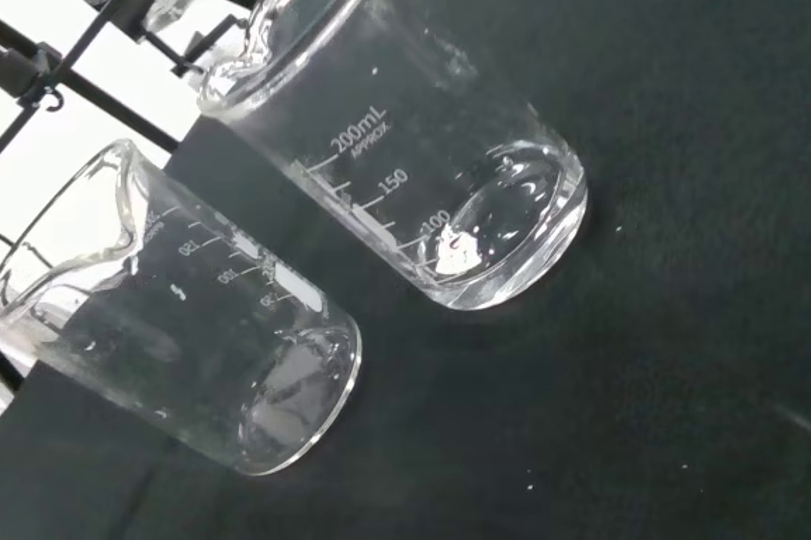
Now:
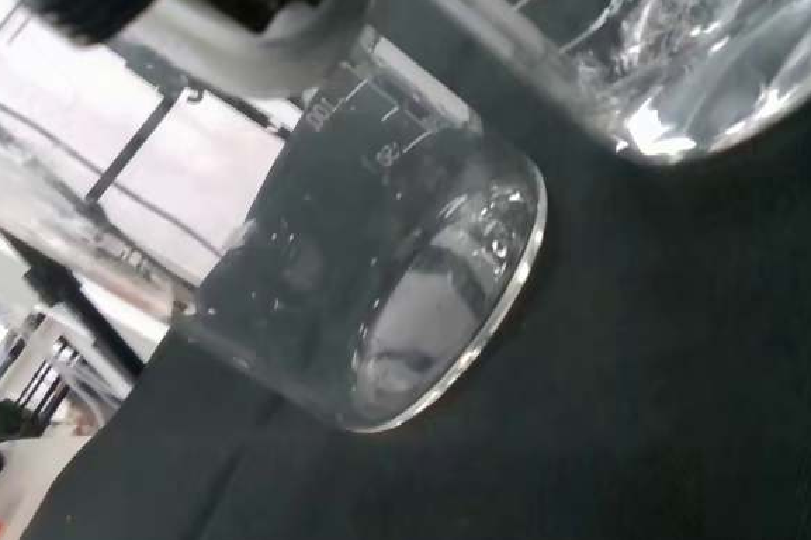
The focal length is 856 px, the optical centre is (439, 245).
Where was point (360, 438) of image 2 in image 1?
[247, 477]
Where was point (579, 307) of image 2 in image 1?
[373, 422]
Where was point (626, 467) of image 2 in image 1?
[384, 512]
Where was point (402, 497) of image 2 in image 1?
[274, 515]
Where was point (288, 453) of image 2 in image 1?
[193, 477]
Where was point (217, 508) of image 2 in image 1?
[138, 508]
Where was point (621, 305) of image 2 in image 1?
[392, 427]
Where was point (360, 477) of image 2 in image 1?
[247, 500]
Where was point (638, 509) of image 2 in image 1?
[387, 532]
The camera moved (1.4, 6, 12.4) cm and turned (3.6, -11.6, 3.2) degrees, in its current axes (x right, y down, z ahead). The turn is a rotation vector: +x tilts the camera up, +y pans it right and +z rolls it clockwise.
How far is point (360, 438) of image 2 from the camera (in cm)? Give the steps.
In image 1: (247, 477)
Lens distortion: small
Without the rotation = (247, 477) rotated by (-3.6, 11.6, -3.2) degrees = (436, 535)
Parallax in y = 535 − 438 = 97 px
Pixels from centre = 535 − 245 = 290 px
Depth = (focal length × move down − pixels from centre × move ahead) ÷ parallax = (856 × 6 − 290 × 12.4) ÷ 97 = (5136 − 3596) ÷ 97 = 1540 ÷ 97 = 15.9 cm
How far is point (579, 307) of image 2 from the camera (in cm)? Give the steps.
In image 1: (373, 422)
Lens distortion: small
Without the rotation = (373, 422) rotated by (-3.6, 11.6, -3.2) degrees = (559, 479)
Parallax in y = 479 − 307 = 172 px
Pixels from centre = 479 − 245 = 234 px
Depth = (focal length × move down − pixels from centre × move ahead) ÷ parallax = (856 × 6 − 234 × 12.4) ÷ 172 = (5136 − 2901.6) ÷ 172 = 2234.4 ÷ 172 = 13.0 cm
